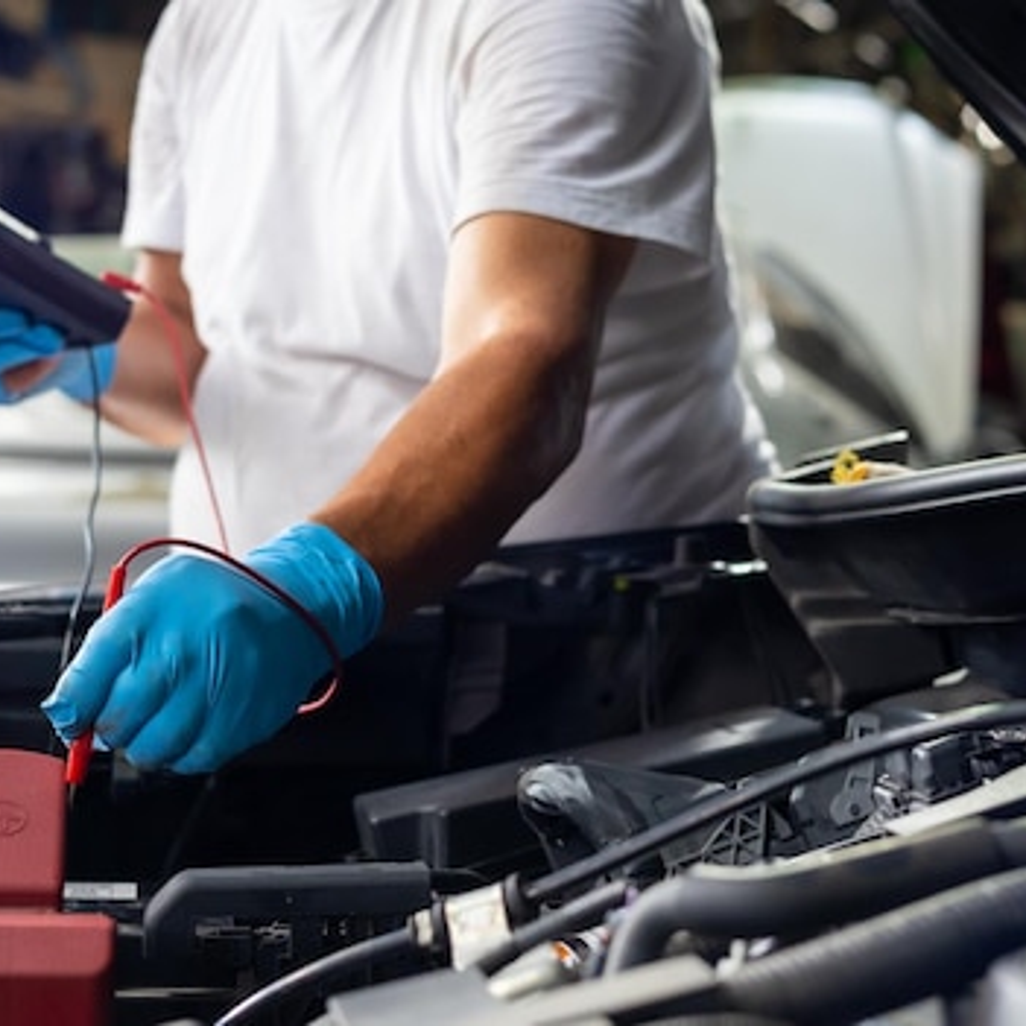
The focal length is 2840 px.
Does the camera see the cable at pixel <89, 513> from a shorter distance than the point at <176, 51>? Yes.
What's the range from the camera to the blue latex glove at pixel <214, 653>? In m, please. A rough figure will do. 1.43
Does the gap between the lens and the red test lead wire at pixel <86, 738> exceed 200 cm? No.
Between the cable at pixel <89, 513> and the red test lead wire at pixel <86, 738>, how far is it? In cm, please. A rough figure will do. 36
